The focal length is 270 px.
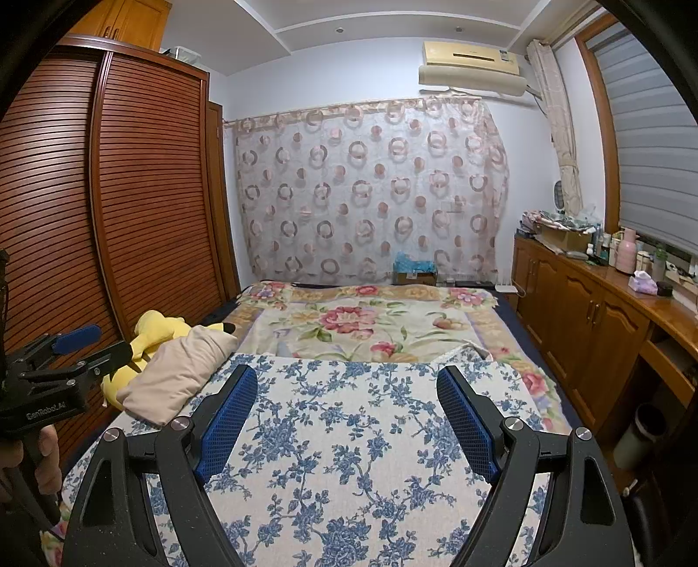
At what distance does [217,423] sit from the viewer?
0.084 metres

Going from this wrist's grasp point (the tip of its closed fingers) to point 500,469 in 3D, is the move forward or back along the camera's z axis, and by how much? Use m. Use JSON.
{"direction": "back", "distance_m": 0.066}

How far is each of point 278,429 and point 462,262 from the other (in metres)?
2.045

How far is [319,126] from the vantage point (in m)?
1.859

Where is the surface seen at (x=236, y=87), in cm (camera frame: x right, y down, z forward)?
(-102.6, -194.2, 177.5)

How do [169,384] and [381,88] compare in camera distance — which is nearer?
[169,384]

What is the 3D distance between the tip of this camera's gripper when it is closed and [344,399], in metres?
0.351

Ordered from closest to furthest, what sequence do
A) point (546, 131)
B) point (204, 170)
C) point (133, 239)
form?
1. point (133, 239)
2. point (204, 170)
3. point (546, 131)

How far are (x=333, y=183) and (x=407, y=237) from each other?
0.735 m

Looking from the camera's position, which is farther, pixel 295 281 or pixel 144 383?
pixel 295 281

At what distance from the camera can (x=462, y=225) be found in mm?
1976

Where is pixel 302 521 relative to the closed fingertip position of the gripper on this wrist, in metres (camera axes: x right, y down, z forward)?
(-0.057, 0.235, 0.115)

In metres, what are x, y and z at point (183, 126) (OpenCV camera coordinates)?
(-0.809, -0.841, 0.948)

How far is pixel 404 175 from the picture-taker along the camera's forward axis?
1.923 meters

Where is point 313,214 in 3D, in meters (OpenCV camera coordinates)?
(-0.293, -0.693, 2.167)

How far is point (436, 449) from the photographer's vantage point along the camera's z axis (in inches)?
13.25

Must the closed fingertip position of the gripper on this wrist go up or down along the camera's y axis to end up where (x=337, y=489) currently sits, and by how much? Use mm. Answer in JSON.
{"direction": "down", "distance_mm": 212}

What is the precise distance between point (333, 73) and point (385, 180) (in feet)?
3.455

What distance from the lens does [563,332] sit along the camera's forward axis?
121.2 cm

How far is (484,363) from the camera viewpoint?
1.711ft

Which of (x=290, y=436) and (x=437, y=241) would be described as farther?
(x=437, y=241)

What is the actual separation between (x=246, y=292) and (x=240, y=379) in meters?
1.593

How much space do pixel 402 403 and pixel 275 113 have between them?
7.726 ft

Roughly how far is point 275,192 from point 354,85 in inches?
44.67

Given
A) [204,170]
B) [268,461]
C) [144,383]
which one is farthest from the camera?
[204,170]

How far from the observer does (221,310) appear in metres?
1.375

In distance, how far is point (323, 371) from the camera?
1.734ft
